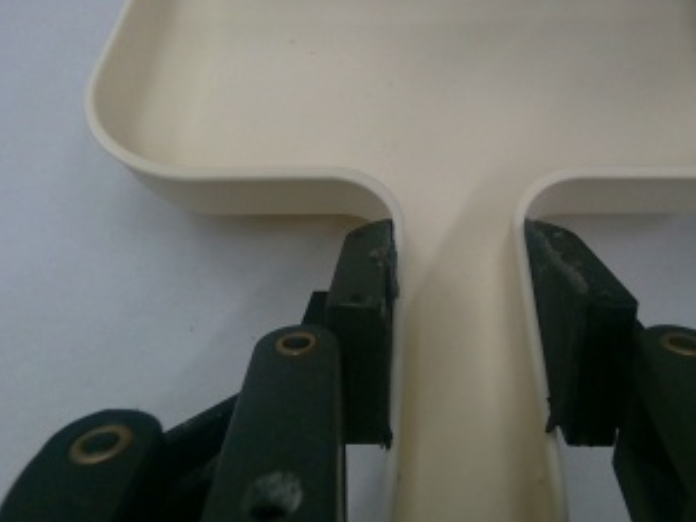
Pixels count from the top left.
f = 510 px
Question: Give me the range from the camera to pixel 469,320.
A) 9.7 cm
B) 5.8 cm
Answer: A)

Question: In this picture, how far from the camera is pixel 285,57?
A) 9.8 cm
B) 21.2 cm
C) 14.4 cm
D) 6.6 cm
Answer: C)

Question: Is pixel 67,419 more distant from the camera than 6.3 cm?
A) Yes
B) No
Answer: A)

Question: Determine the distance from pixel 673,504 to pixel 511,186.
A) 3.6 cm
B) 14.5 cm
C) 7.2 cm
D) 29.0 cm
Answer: C)

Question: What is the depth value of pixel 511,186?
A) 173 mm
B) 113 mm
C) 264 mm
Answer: B)

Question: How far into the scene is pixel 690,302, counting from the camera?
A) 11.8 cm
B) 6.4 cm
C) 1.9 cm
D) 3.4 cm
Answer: A)

